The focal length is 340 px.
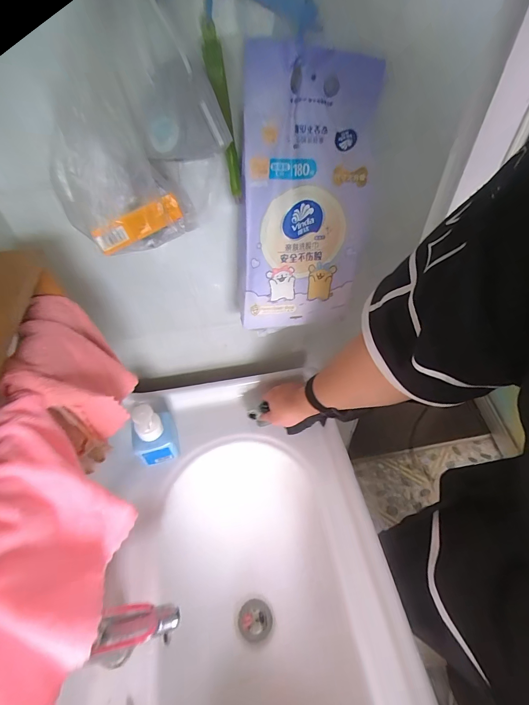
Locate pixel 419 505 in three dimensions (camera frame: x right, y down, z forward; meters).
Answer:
(0.579, 0.571, 1.266)

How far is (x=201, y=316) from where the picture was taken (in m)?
0.695

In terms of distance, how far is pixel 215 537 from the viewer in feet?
2.131

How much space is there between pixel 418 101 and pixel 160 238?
42.7cm

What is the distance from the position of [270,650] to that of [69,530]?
0.468 metres

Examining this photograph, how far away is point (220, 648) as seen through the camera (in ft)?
1.839

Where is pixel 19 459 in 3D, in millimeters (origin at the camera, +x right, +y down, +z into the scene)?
(-207, 90, 286)

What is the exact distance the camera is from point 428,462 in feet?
4.522

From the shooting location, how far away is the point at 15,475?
0.281 metres

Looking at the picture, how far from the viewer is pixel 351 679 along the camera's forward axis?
54.1 cm

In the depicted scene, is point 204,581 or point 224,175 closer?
point 224,175

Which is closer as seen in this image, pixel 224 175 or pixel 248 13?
pixel 248 13

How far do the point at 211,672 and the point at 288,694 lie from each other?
12.4 centimetres

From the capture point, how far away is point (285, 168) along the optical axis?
45.6 centimetres

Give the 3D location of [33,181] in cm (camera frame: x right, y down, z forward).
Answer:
(-30.1, -22.3, 44.2)

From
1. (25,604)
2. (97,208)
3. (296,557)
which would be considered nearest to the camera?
(25,604)

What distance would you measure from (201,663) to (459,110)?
0.984 meters

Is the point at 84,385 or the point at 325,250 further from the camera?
the point at 325,250

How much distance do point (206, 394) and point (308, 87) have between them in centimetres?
55.0

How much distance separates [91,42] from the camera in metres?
0.357

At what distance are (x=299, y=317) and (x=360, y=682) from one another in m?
0.592

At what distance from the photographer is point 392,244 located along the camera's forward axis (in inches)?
26.76

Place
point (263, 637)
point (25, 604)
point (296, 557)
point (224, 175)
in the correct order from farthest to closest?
point (296, 557)
point (263, 637)
point (224, 175)
point (25, 604)
